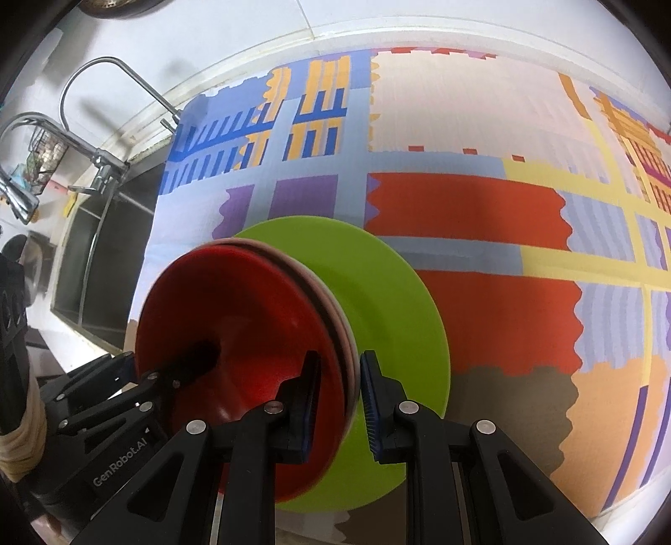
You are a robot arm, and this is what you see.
Is the point at x=129, y=189 in excess of 30 inches from the lens?
A: No
B: Yes
A

Is the point at x=363, y=216 in excess of 4 inches from the lens?
A: Yes
B: No
A

Is the point at x=403, y=487 in excess of 3 inches from the lens?
A: No
B: Yes
B

Is the point at x=456, y=225 in excess of 4.3 inches from the lens?
A: Yes
B: No
A

Is the point at x=499, y=201 in excess of 5 inches from the lens?
A: Yes
B: No
A

